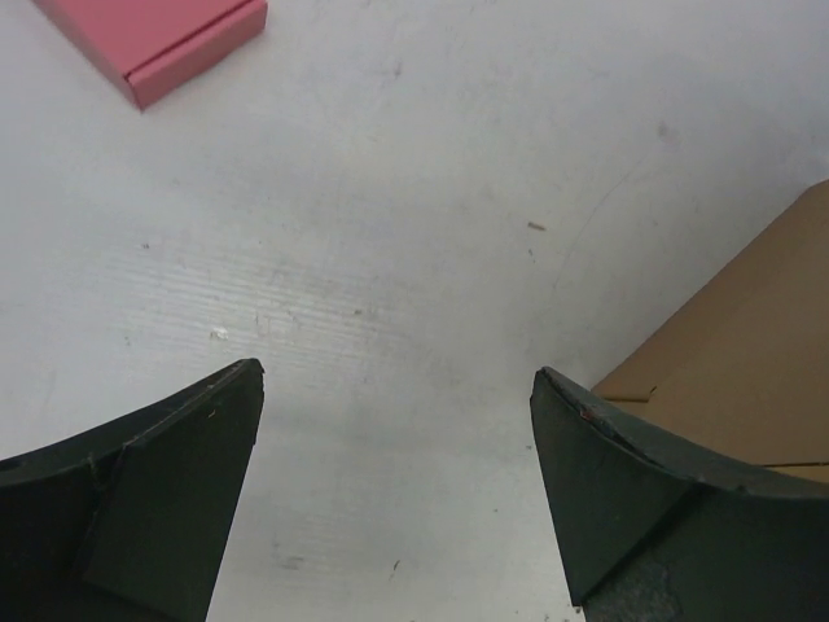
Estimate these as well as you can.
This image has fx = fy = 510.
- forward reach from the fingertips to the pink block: 16 cm
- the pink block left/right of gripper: Left
